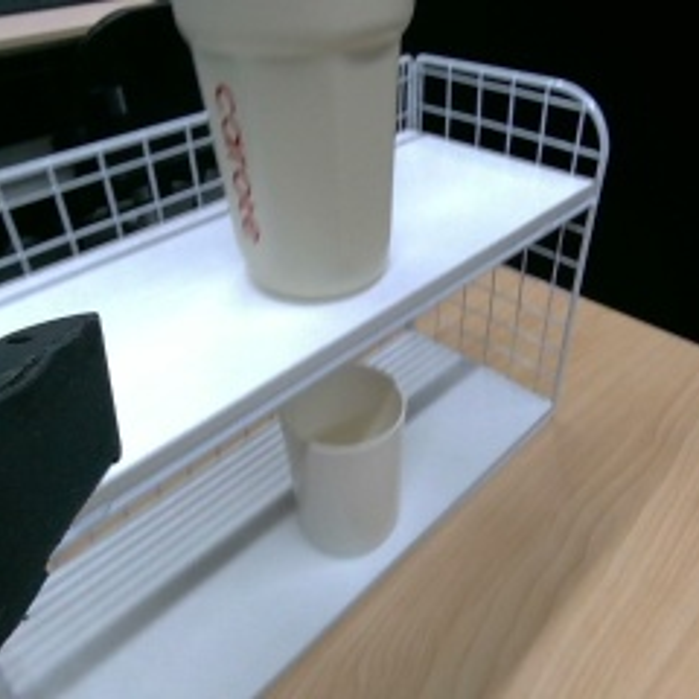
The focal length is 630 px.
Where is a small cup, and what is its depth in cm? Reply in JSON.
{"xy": [348, 470], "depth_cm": 33.5}
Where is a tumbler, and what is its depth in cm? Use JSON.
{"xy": [310, 161], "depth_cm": 24.0}
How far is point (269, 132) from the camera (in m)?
0.23
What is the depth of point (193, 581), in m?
0.38
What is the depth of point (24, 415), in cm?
7.1
